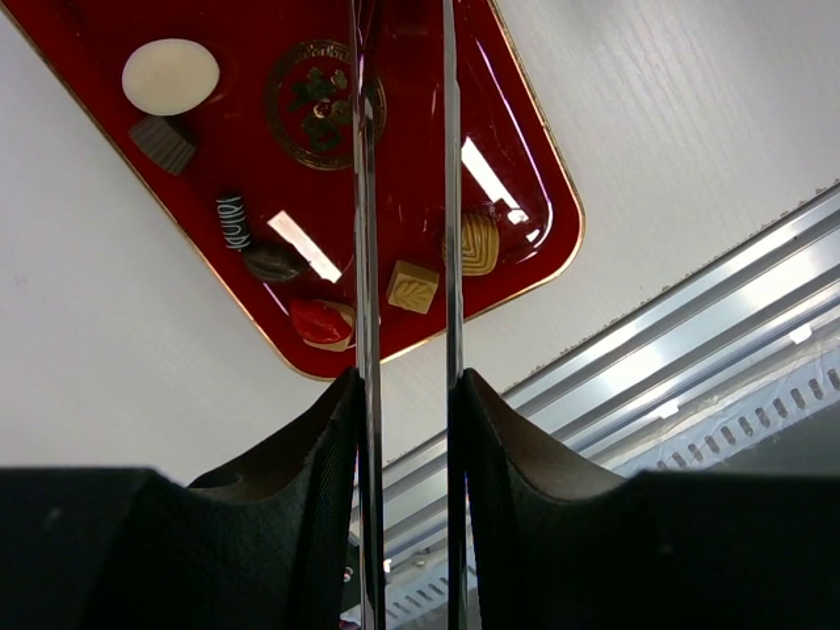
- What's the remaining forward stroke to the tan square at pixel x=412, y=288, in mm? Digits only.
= 97
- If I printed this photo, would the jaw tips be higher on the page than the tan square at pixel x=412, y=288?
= no
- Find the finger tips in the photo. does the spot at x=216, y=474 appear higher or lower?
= lower
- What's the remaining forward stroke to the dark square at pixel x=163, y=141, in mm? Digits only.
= 122
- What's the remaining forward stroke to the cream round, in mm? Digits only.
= 132
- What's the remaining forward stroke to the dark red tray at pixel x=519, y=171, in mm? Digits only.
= 130
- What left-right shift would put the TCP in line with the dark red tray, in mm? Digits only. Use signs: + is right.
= +51
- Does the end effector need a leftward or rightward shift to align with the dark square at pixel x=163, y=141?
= left
